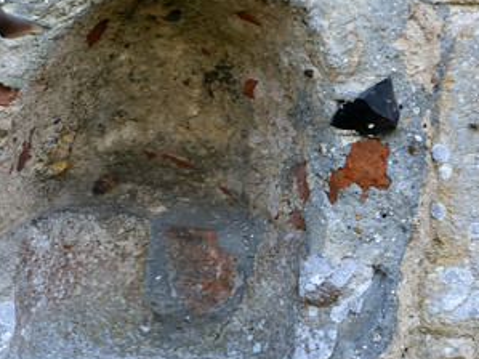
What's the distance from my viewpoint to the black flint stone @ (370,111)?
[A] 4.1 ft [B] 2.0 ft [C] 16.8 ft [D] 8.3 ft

[A] 4.1 ft

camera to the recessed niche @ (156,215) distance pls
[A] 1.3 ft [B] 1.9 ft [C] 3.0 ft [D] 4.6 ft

[D] 4.6 ft

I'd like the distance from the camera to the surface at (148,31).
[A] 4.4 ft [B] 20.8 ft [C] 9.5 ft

[A] 4.4 ft

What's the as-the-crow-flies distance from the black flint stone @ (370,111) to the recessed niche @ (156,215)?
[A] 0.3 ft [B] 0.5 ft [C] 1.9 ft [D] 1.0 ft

[D] 1.0 ft

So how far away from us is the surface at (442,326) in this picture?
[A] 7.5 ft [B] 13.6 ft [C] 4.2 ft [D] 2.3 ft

[C] 4.2 ft

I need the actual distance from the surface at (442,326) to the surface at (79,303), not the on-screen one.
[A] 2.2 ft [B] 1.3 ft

[B] 1.3 ft

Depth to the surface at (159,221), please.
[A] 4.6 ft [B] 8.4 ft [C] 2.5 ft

[A] 4.6 ft

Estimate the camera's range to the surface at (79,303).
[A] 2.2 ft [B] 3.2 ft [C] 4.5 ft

[C] 4.5 ft

